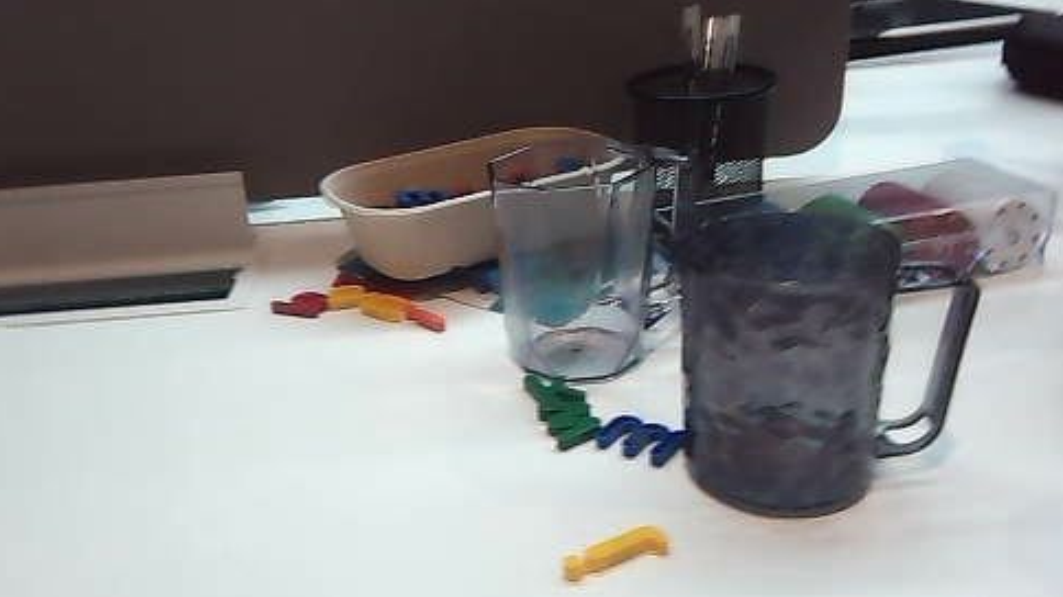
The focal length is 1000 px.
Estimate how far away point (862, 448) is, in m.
0.375
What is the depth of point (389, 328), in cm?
56.4
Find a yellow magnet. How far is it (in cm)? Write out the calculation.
Location: (616, 554)
Opposite edges: (562, 567), (667, 536)
Size in the image = √((667 - 562)² + (567 - 536)²) = 109 px
Actual size ≈ 4.2 cm
Distance = focal length × actual size / size in the image = 1000 × 4.2 / 109 = 38.5 cm
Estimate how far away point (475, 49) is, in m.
0.675
